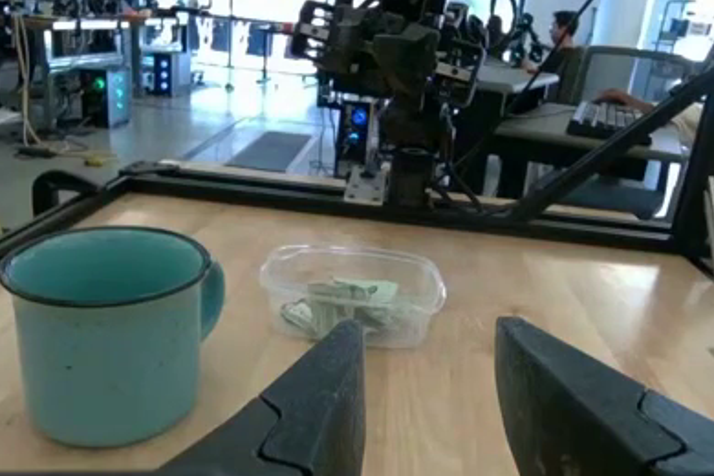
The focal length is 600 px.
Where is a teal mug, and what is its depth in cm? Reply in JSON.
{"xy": [107, 326], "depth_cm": 29.7}
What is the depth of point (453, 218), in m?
0.77
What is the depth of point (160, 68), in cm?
468.1
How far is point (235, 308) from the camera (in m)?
0.50
